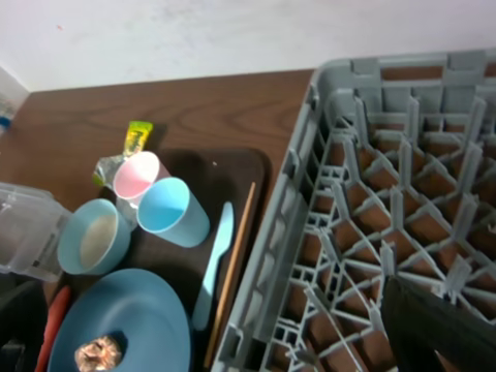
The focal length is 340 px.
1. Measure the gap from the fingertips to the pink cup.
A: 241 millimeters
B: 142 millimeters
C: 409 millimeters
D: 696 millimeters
C
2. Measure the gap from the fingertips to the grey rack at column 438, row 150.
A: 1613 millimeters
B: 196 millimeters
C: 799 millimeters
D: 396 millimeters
D
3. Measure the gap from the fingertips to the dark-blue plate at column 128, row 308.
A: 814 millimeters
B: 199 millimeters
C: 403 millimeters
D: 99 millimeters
C
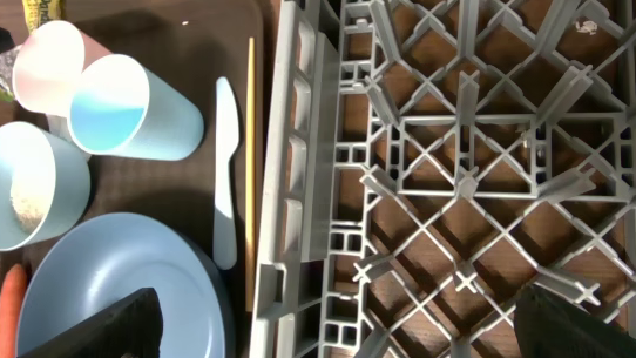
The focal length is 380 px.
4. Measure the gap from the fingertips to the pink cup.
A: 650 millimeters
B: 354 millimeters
B
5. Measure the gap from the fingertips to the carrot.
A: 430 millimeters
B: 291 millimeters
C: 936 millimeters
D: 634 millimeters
A
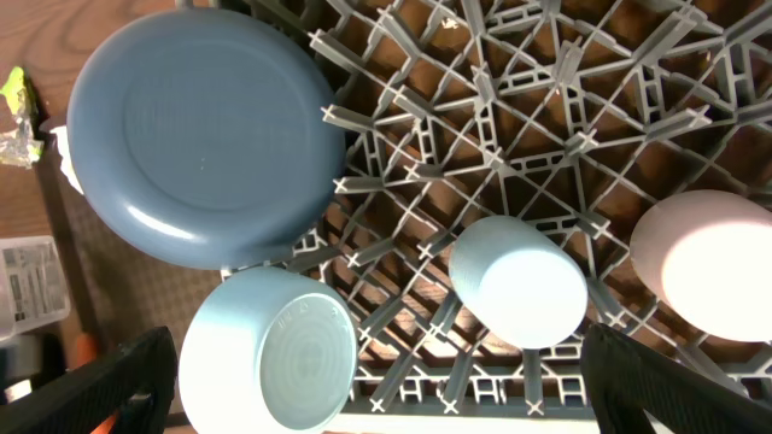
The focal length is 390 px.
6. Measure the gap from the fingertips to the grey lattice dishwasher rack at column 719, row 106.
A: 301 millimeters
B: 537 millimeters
A
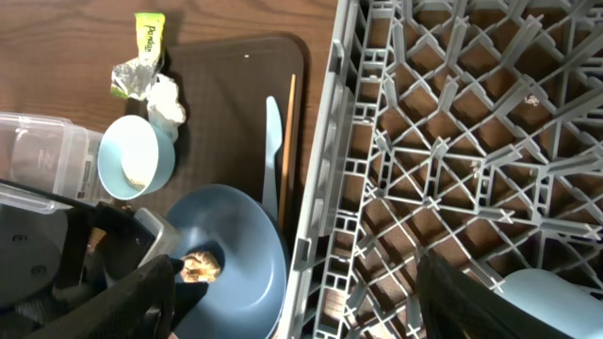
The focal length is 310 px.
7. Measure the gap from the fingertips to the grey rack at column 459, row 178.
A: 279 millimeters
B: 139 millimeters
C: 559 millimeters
A
